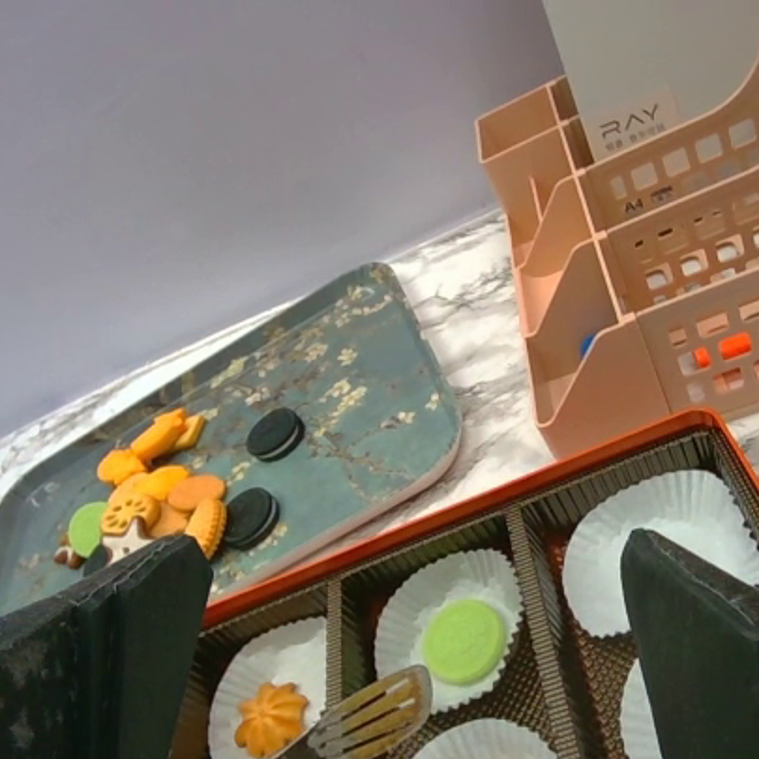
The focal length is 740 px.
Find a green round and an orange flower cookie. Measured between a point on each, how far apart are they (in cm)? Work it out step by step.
Green round: pixel (463, 636), depth: about 37.3 cm
Orange flower cookie: pixel (272, 716), depth: about 39.0 cm
Gap in the image plane: about 11.2 cm
Depth gap = 39.0 - 37.3 = 1.7 cm
Total distance = sqrt(gap in the image plane^2 + depth gap^2) = sqrt(11.2^2 + 1.7^2) = 11.3 cm
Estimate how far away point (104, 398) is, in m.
0.813
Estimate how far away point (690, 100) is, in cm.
47.1
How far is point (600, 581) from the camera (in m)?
0.357
